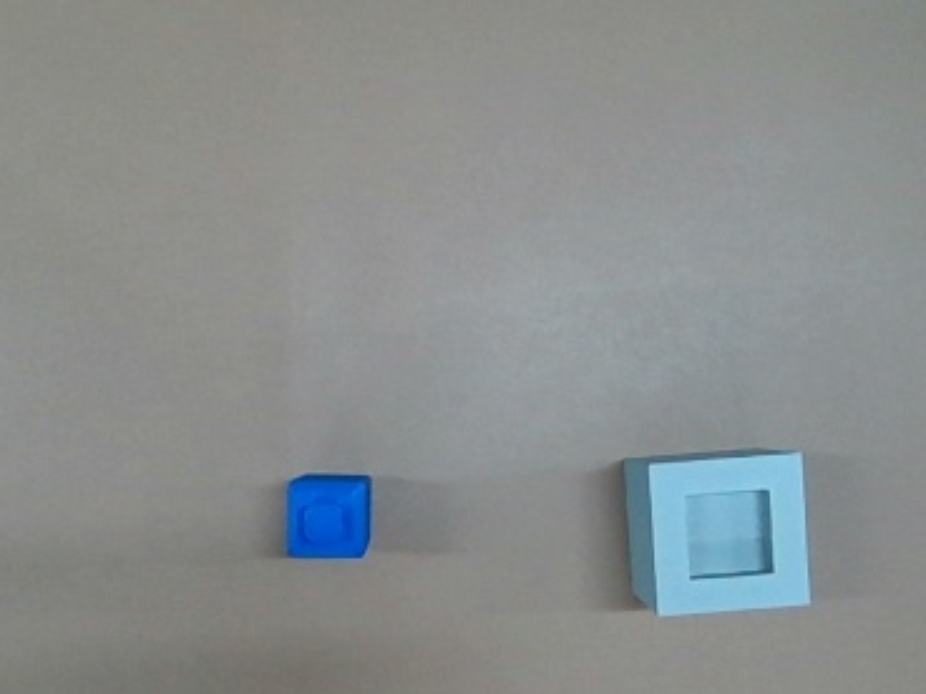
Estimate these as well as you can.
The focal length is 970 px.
### How wide is the small bright blue plastic block located at (328, 506) where the fingers would close on it (millimetres)? Just the number.
49

